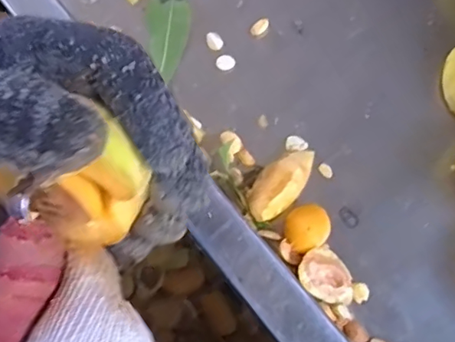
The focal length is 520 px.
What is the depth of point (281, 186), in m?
0.31
